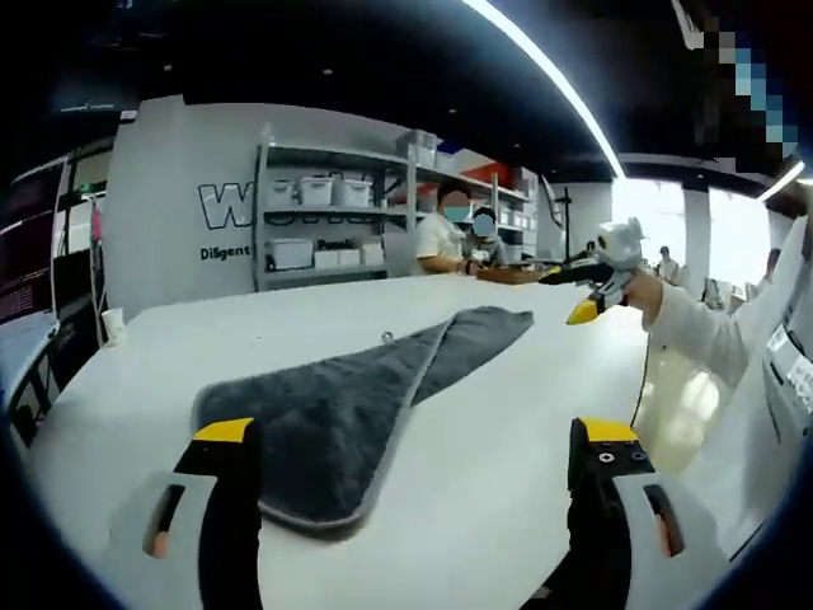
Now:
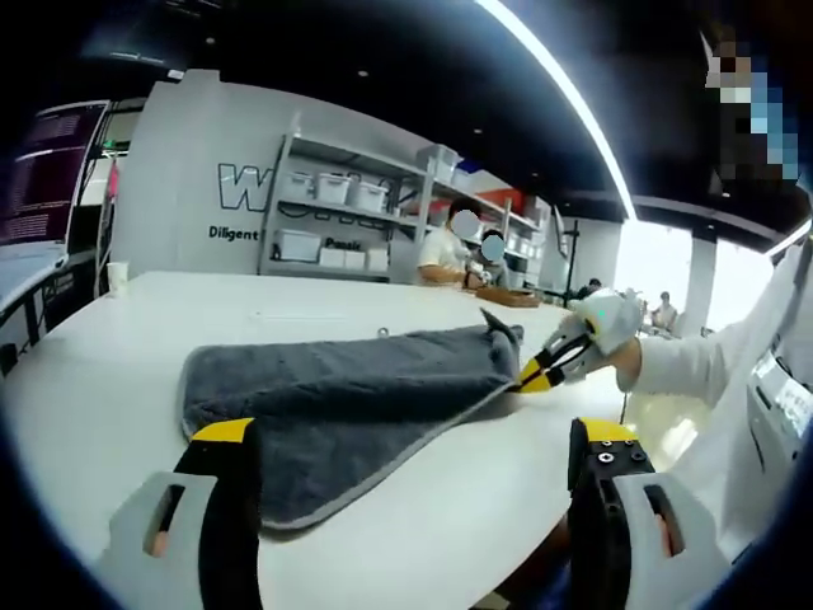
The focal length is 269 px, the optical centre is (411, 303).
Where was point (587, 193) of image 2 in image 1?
[572, 158]
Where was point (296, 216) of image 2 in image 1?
[284, 224]
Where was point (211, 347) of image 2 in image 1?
[216, 386]
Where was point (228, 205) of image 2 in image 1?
[214, 225]
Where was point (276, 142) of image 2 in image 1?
[252, 155]
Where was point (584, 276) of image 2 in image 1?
[581, 241]
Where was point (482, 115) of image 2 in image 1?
[456, 95]
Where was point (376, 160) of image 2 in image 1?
[356, 156]
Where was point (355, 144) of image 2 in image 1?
[331, 143]
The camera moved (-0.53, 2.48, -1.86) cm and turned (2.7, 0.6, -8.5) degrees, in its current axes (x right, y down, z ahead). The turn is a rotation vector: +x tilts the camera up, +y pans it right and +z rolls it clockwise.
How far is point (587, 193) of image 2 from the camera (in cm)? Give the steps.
Match in image 1: (572, 158)
Lens distortion: too large to triangulate
Depth: about 410.6 cm
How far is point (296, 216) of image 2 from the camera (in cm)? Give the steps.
Match in image 1: (284, 224)
Lens distortion: too large to triangulate
Depth: about 258.0 cm
